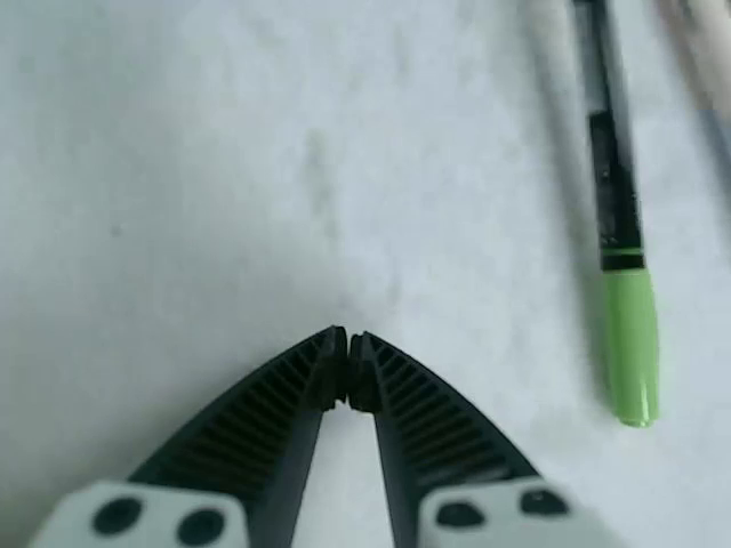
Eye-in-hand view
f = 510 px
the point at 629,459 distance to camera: 15.0 cm
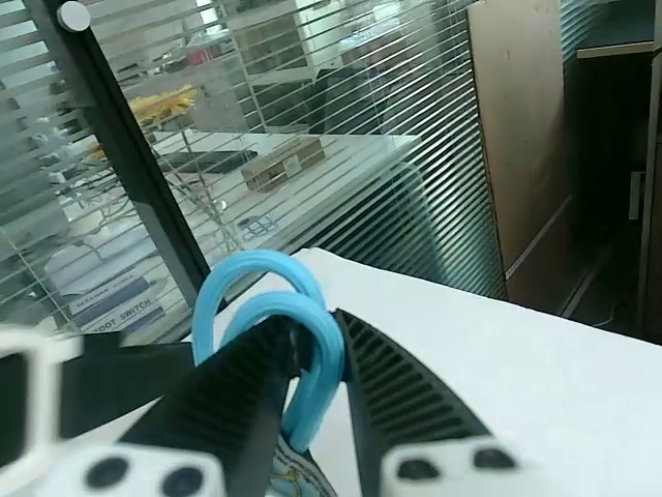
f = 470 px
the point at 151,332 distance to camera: 71.1 cm
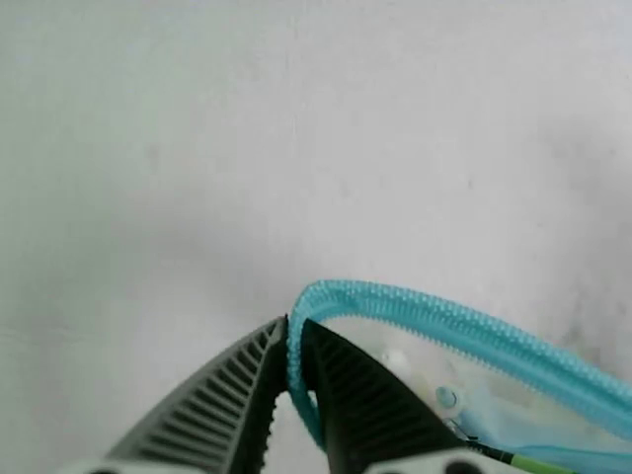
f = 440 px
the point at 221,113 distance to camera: 31.2 cm
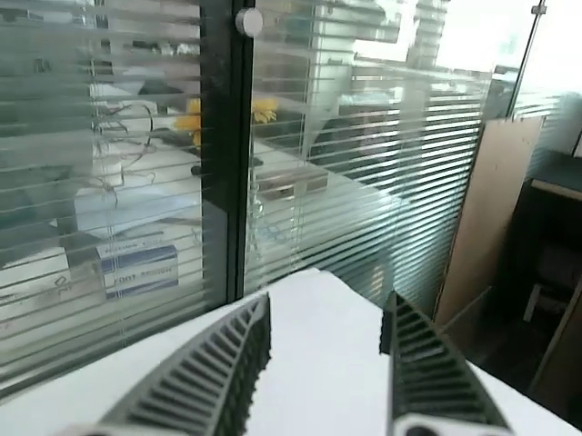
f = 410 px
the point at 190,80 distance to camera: 54.1 cm
